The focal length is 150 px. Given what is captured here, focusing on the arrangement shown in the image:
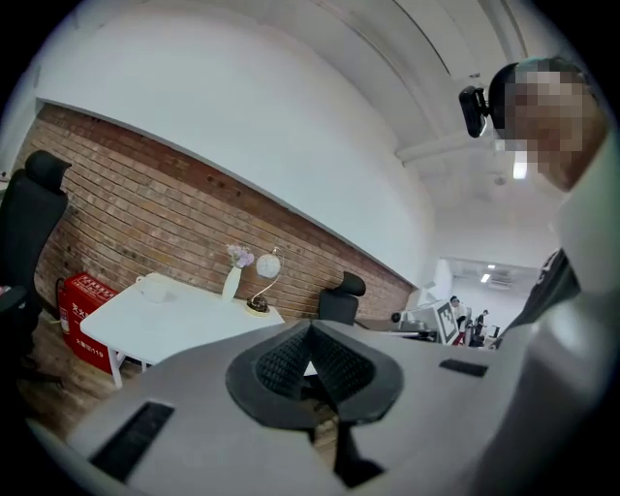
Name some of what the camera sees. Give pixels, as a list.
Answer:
- small white cup-like container (153,287)

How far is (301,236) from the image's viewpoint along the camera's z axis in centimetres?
109.0

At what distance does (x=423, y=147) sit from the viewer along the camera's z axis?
1.258 m

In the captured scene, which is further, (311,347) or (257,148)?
(257,148)

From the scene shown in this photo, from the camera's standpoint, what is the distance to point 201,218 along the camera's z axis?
730mm

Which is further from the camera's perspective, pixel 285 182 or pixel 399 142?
pixel 399 142

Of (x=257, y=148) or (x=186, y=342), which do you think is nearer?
(x=186, y=342)

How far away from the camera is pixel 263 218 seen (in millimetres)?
930

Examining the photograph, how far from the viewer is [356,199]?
118.3 centimetres

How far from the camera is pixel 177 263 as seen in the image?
669 mm

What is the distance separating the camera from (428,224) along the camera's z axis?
7.561 ft

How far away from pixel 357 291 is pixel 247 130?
4.674 ft

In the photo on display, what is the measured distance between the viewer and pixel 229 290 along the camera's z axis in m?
0.753

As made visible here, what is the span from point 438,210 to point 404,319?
3549 mm

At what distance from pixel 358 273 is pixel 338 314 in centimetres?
50.4

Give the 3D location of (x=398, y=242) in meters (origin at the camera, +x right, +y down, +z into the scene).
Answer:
(1.081, -0.061, 1.632)

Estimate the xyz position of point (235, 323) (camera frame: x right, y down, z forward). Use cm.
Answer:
(-35.7, 36.3, 61.4)

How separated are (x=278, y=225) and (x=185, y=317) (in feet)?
2.452
